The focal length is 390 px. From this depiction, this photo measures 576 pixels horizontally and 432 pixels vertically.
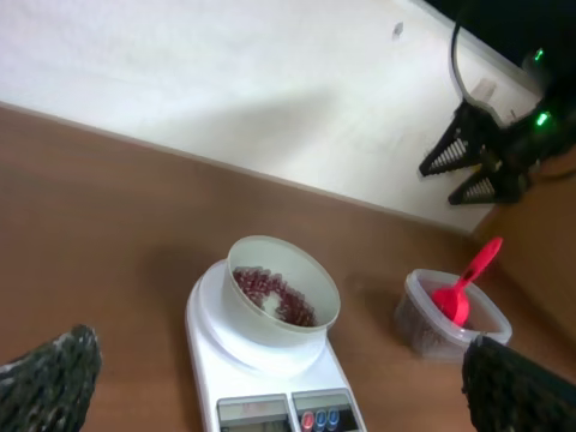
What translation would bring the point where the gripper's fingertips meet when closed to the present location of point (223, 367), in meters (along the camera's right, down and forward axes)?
(-0.055, 0.097, 0.241)

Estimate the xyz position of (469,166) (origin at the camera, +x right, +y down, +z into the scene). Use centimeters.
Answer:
(20.8, -5.7, 44.3)

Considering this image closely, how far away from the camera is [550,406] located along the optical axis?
2.71 inches

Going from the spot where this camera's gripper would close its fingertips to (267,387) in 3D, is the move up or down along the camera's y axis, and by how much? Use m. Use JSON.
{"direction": "down", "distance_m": 0.118}

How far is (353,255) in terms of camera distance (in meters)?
0.665

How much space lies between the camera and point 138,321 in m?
0.363

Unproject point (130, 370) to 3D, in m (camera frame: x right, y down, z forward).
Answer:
(-0.131, 0.128, 0.322)

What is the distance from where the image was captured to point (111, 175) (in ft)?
1.704

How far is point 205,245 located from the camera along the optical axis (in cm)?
49.8

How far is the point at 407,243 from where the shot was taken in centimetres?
82.6

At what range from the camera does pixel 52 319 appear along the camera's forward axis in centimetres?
32.4

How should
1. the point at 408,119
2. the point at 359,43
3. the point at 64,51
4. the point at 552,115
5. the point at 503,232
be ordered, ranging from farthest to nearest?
the point at 503,232
the point at 408,119
the point at 359,43
the point at 64,51
the point at 552,115

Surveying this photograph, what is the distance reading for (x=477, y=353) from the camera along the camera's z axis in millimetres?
95

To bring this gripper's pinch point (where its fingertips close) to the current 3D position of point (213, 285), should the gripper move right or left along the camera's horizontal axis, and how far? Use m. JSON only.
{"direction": "left", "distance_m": 0.074}

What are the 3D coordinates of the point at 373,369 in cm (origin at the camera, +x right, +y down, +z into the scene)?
(10.2, 18.3, 46.3)

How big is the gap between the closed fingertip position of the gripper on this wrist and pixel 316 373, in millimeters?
315

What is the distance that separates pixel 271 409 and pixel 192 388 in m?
0.071

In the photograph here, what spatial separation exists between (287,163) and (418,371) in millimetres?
433

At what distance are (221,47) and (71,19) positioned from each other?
0.202 m

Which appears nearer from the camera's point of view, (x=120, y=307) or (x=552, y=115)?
(x=120, y=307)

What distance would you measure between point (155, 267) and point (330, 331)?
8.74 inches

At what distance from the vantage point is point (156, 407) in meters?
0.308

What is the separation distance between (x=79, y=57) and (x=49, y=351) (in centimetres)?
57.9

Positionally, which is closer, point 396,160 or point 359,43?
point 359,43

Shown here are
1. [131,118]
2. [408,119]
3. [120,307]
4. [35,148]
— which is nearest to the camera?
[120,307]

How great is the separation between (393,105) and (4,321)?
2.256 ft

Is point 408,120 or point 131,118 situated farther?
point 408,120
